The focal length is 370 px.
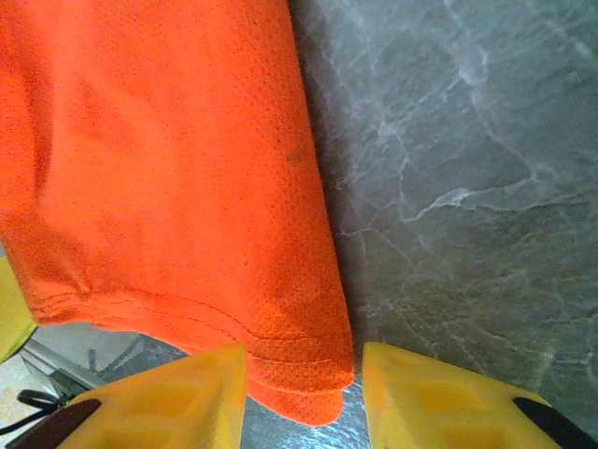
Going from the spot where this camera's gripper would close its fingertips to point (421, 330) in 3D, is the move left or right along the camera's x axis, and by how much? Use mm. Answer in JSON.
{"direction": "right", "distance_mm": 27}

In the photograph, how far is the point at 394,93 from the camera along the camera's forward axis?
0.066 metres

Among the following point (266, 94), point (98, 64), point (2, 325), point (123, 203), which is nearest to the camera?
point (266, 94)

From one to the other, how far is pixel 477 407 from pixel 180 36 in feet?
0.319

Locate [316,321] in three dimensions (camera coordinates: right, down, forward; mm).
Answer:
(3, 25, 90)

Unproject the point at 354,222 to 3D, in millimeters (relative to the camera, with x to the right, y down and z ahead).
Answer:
(12, 0, 83)

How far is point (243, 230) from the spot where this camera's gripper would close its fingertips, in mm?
36

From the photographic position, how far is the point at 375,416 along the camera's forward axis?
8.0 cm

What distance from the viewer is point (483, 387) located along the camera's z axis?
0.067 metres

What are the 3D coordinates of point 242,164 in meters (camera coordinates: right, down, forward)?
(-0.014, -0.014, 0.087)

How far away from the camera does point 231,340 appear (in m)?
0.116

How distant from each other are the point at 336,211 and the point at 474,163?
0.105 ft

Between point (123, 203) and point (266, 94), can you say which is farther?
point (123, 203)

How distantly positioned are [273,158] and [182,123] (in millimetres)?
31

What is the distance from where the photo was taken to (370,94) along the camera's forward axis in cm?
6.9

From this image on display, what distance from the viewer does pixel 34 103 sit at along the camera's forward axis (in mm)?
134

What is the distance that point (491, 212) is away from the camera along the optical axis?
6.4 cm

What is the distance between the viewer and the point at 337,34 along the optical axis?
0.224 feet

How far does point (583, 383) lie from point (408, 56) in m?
0.066

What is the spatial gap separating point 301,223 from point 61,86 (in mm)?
96

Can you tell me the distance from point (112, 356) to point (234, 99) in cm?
24.4

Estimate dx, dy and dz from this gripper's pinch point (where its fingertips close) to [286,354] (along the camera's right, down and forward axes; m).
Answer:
(-0.005, -0.001, 0.001)

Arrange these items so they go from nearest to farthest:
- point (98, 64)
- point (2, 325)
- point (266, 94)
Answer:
point (266, 94), point (98, 64), point (2, 325)

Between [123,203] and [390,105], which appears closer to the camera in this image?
[390,105]

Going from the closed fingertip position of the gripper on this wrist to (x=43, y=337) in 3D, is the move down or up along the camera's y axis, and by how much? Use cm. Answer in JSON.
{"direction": "down", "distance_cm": 9.3}

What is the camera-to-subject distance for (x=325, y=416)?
0.102 metres
